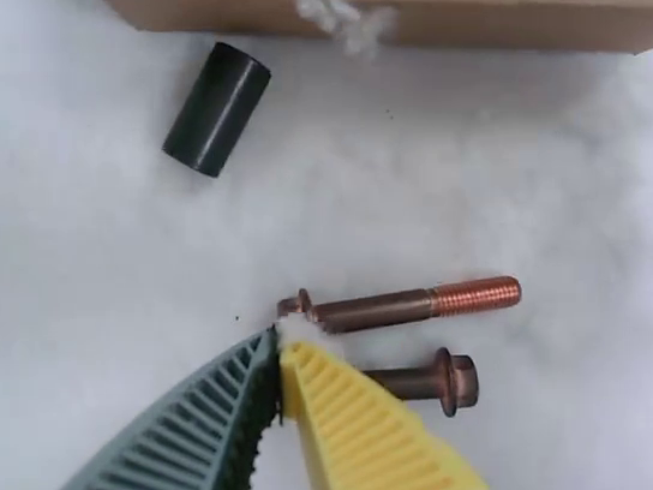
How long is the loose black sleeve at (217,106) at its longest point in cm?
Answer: 3.6
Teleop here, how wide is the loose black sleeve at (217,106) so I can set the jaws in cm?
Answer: 1.9
